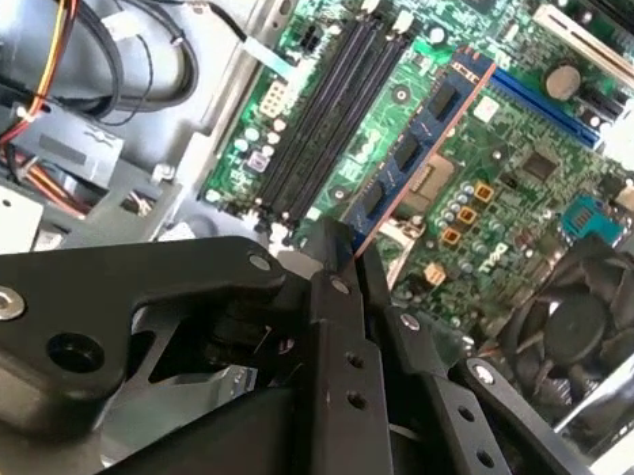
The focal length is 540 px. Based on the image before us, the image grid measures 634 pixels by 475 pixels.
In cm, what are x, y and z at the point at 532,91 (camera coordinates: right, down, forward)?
(13.2, -8.9, 33.3)

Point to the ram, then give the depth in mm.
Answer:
(425, 148), 138 mm

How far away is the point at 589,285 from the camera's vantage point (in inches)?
11.80

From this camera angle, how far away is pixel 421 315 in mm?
403

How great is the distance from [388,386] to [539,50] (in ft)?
0.931

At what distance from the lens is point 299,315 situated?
4.31 inches

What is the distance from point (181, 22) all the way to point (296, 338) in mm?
275

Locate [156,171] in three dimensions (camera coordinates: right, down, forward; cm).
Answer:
(-10.3, -4.2, 34.8)

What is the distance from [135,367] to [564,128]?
12.62 inches

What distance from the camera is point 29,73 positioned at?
13.24 inches

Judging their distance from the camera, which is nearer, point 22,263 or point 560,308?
point 22,263

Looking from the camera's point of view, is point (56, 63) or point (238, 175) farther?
point (238, 175)

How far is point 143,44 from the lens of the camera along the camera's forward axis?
329 millimetres

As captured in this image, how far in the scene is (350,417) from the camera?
0.250 feet

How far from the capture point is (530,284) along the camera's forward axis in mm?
391

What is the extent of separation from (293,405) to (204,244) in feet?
0.124

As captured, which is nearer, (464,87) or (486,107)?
(464,87)

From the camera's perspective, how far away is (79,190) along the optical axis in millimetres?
354
